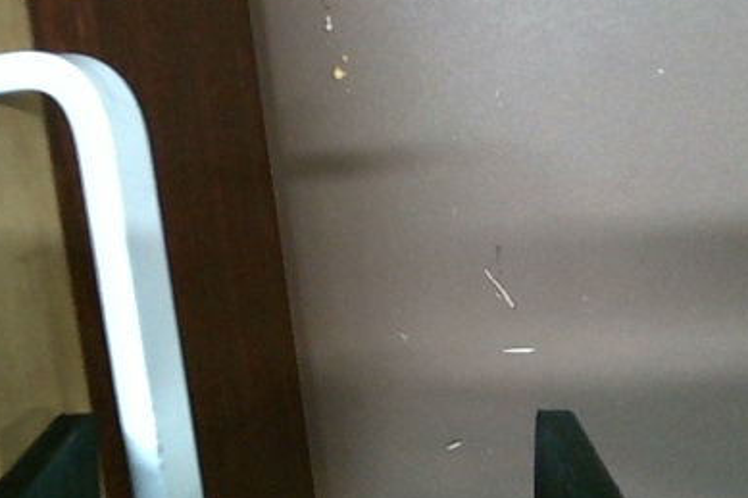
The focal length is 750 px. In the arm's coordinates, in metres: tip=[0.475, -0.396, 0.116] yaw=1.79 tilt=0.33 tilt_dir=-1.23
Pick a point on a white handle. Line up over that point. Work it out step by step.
White handle: at (99, 106)
Spot straight below the gripper: (443, 273)
Error right in the image ≈ -0.031 m
Error up in the image ≈ 0.073 m
Image right, in the arm's axes = (cos(yaw), sin(yaw)) = (cos(1.79), sin(1.79)) = (-0.217, 0.976)
Image up, in the arm's axes = (-sin(yaw), cos(yaw)) = (-0.976, -0.217)
Move = error right × image right + error up × image up = -0.031 × (-0.217, 0.976) + 0.073 × (-0.976, -0.217) = (-0.065, -0.046) m
Goal = tip + move = (0.475, -0.396) + (-0.065, -0.046) = (0.410, -0.442) m
Length of the move = √((-0.065)² + (-0.046)²) = 0.080 m
Lined up already (within 0.02 m)? 0.080 ≥ 0.02, so no
